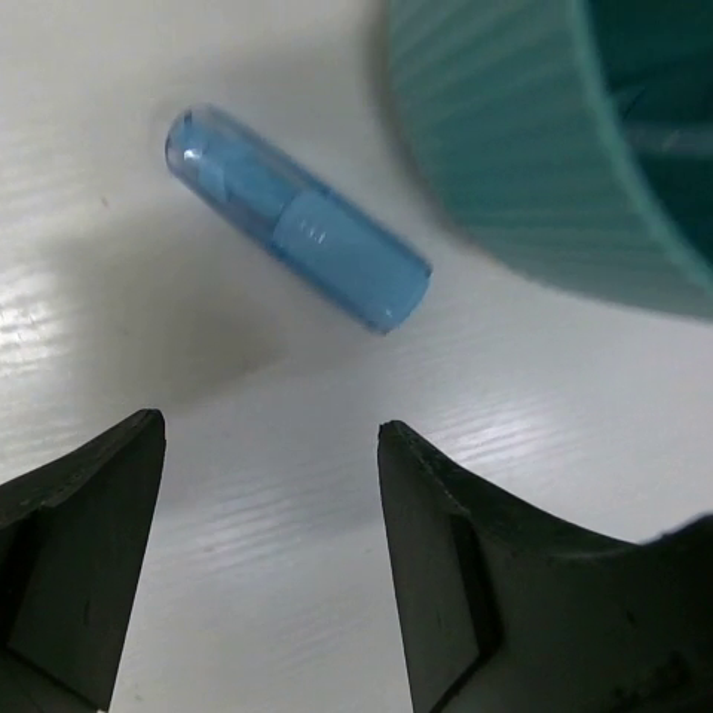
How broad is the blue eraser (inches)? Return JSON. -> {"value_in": 0.9}
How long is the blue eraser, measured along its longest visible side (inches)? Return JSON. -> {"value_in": 3.3}
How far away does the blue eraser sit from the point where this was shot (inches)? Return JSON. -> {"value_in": 6.4}
